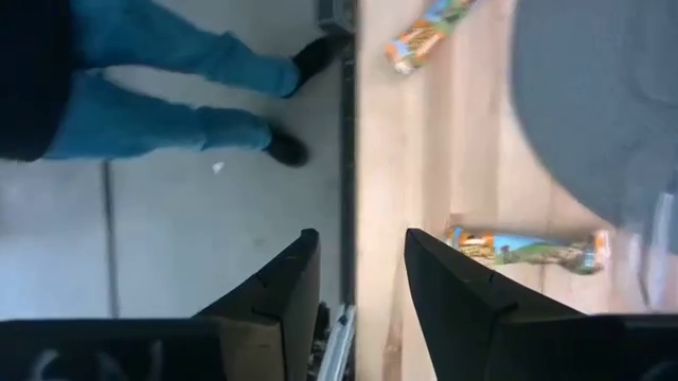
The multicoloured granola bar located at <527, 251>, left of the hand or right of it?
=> I'd say right.
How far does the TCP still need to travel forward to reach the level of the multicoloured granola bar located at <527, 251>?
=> Around 165 mm to go.
